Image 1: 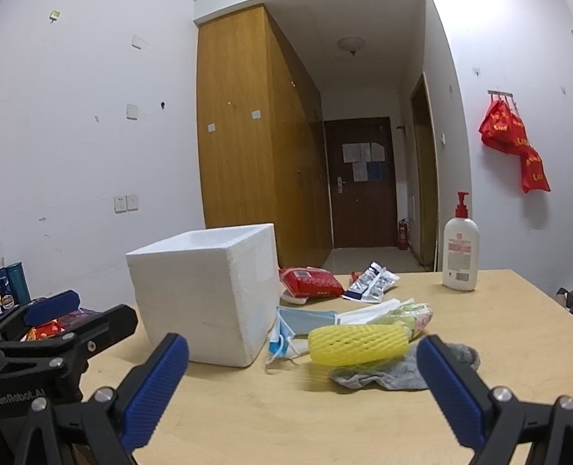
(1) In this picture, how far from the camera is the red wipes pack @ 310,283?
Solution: ~506 millimetres
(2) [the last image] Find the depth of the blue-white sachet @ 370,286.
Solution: ~522 millimetres
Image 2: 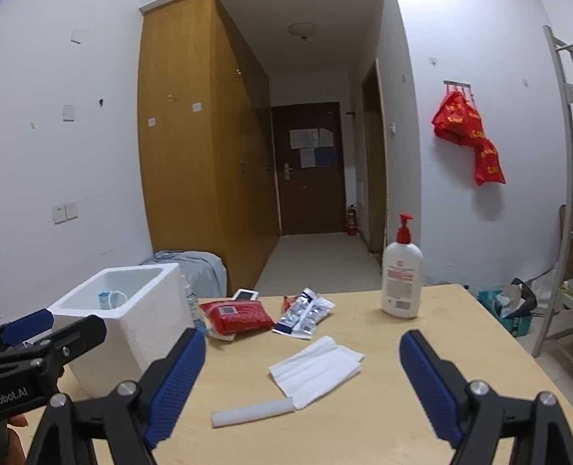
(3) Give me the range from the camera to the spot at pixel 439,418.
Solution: ~63 millimetres
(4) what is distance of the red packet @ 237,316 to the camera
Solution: ~465 millimetres
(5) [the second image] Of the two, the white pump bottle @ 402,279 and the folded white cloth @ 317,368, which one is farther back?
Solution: The white pump bottle
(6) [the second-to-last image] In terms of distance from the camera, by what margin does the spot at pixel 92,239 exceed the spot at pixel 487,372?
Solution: ~837 millimetres
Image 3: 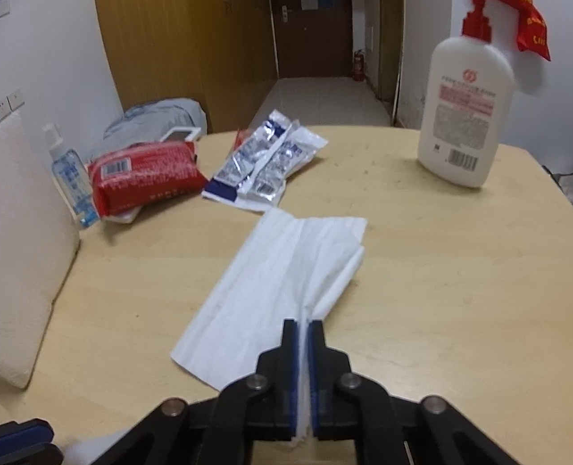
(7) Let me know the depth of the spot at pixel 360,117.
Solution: ~2224 millimetres
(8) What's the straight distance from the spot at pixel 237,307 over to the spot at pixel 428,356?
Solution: ~116 millimetres
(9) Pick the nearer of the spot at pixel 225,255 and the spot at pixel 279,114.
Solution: The spot at pixel 225,255
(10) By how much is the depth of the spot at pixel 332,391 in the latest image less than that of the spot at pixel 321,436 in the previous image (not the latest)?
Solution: 179 millimetres
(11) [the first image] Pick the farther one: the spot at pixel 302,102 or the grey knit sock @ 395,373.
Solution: The spot at pixel 302,102
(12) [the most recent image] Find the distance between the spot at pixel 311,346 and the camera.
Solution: ~96 millimetres
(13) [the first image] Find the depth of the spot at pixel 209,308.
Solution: ~315 millimetres
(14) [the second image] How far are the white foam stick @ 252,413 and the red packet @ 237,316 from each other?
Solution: ~198 millimetres
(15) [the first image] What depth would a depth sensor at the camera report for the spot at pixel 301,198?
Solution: ~2531 millimetres
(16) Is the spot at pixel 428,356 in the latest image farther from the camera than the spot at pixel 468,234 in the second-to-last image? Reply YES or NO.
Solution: NO
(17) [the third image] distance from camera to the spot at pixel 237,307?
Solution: ~157 millimetres
